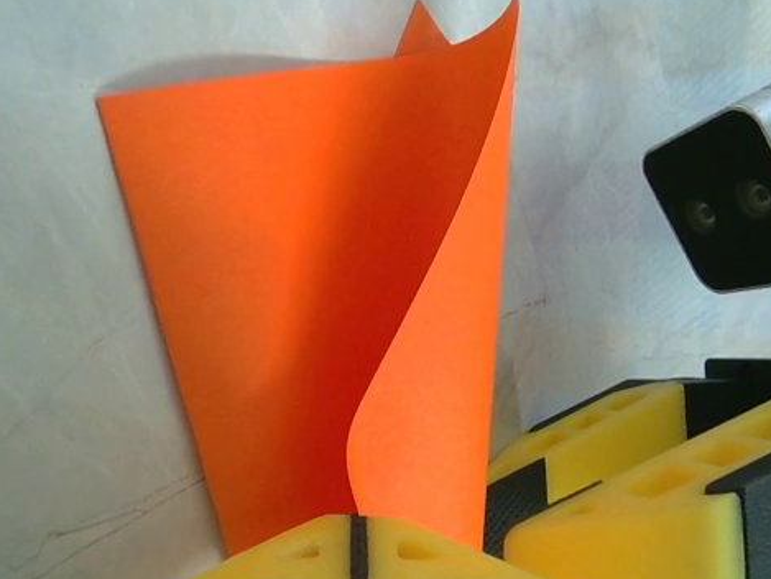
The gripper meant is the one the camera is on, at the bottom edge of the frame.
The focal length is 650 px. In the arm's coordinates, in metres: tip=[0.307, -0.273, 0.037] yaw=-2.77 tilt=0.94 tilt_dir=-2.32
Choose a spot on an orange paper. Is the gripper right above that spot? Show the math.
Orange paper: at (318, 291)
Going straight down, the gripper lands at: (269, 519)
Offset right in the image ≈ 0.002 m
Offset up in the image ≈ 0.037 m
Image right, in the arm's axes = (cos(yaw), sin(yaw)) = (cos(-2.77), sin(-2.77)) = (-0.932, -0.363)
Image up, in the arm's axes = (-sin(yaw), cos(yaw)) = (0.363, -0.932)
Move = offset right × image right + offset up × image up = 0.002 × (-0.932, -0.363) + 0.037 × (0.363, -0.932) = (0.012, -0.035) m
Goal = tip + move = (0.307, -0.273) + (0.012, -0.035) = (0.319, -0.308) m
Distance to move = √(0.012² + (-0.035)²) = 0.037 m
Lined up (within 0.02 m)? 0.037 ≥ 0.02, so no
